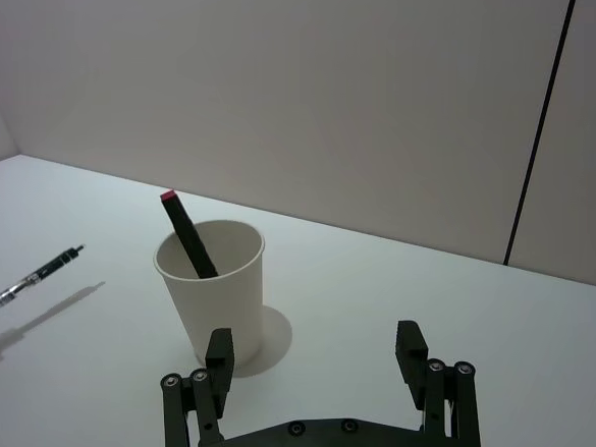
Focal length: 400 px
From the viewpoint of this photo, the spot at (198, 275) is 14.3 in away.
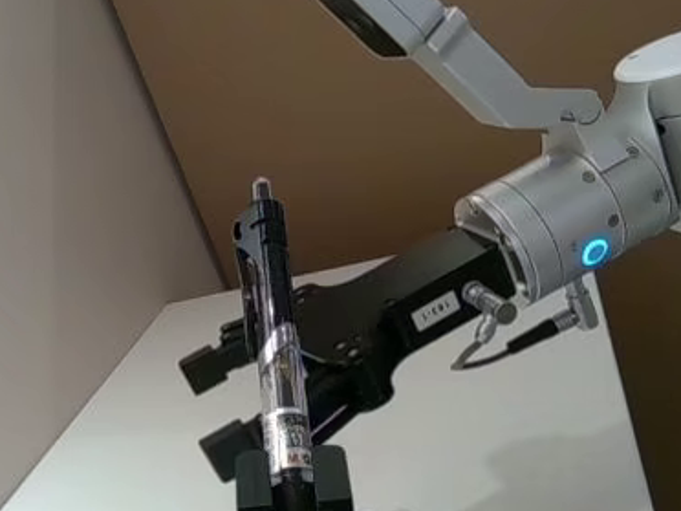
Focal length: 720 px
From the viewpoint of this photo, the spot at (68, 90) is 31.4 in away.
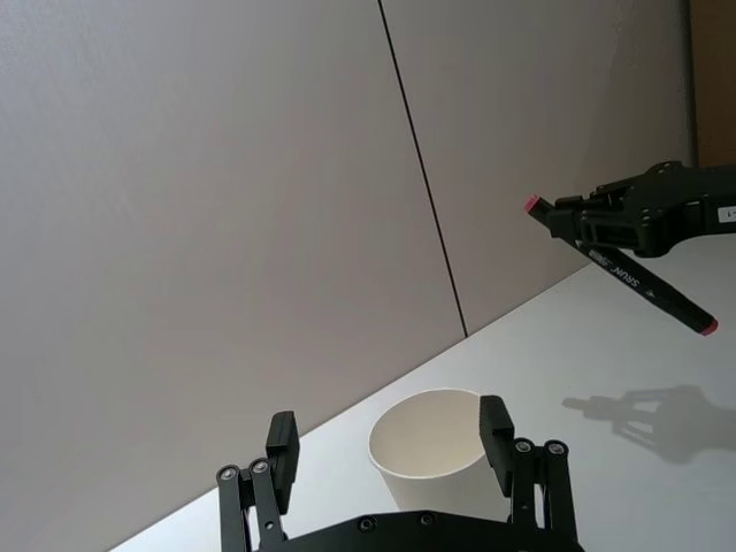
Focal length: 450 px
From the viewpoint of this photo, the spot at (591, 467) is 14.7 in away.
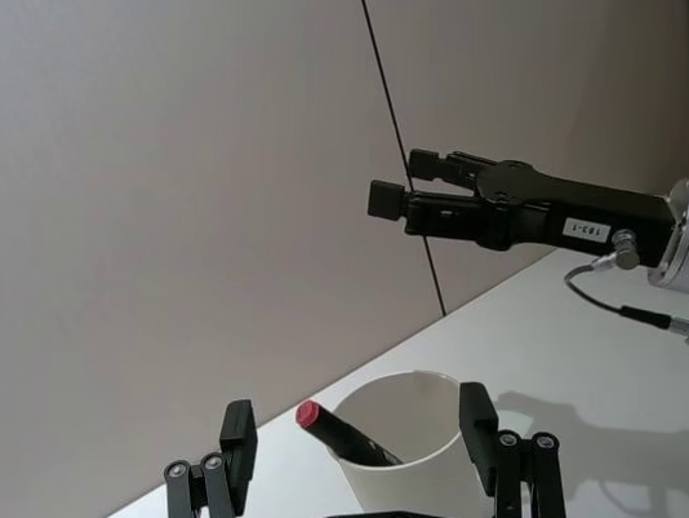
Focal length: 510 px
From the viewpoint of this photo, the spot at (377, 264) is 22.8 in away.
